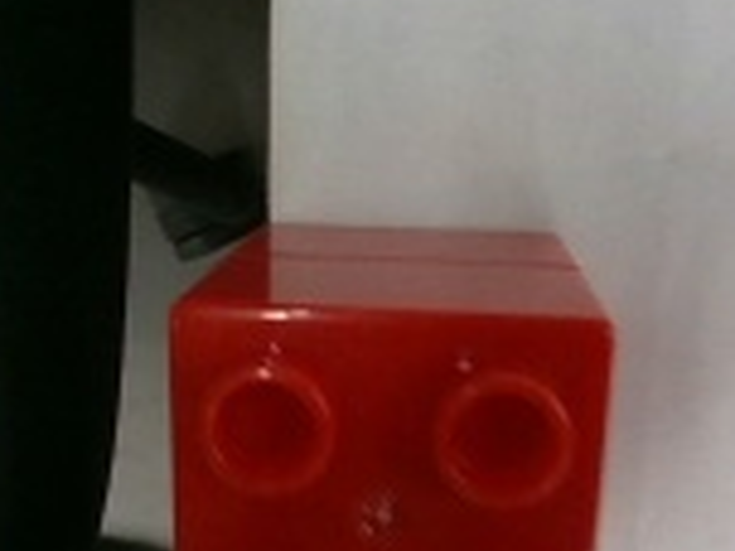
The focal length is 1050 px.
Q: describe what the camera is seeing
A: A close-up of shiny red toy brick with two round hollow studs facing the camera, against a pale background with a dark shape along the left edge.
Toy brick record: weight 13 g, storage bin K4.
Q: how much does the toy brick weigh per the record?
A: 13 g
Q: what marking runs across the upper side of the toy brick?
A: a thin straight seam line
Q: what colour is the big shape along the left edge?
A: It's black.
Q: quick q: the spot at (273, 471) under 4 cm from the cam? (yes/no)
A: No
